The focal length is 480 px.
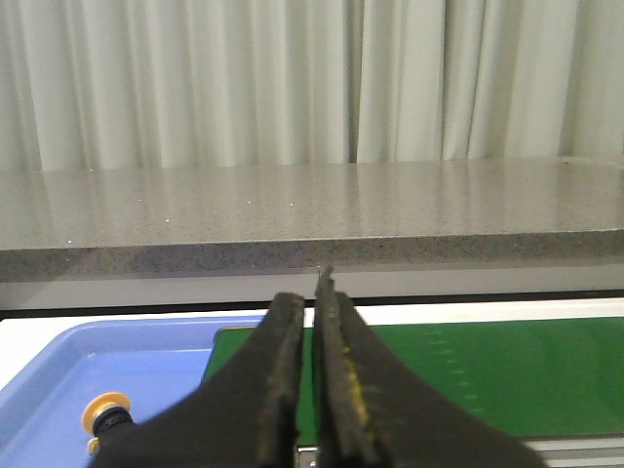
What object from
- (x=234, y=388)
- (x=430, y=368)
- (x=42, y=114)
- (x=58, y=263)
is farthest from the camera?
(x=42, y=114)

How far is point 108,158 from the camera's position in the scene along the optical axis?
4.008 ft

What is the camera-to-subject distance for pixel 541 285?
2.071ft

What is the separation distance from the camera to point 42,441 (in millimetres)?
408

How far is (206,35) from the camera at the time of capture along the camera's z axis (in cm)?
114.2

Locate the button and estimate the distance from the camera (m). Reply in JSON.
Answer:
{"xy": [106, 413], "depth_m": 0.384}

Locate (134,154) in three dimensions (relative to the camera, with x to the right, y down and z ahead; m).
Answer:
(-0.453, -0.147, 1.217)

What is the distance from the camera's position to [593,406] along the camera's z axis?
325 millimetres

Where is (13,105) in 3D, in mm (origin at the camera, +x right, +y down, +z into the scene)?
(-708, -252, 1139)

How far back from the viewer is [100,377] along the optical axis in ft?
1.616

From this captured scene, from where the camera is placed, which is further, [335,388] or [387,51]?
[387,51]

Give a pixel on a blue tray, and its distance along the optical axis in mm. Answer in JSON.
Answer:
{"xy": [59, 374], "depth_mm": 485}

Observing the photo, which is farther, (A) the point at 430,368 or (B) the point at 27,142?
(B) the point at 27,142

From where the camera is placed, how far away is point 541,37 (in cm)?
116.9

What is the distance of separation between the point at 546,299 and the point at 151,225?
0.552 metres

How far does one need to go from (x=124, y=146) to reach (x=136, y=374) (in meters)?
0.836

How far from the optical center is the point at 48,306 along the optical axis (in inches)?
24.99

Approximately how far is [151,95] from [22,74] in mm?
289
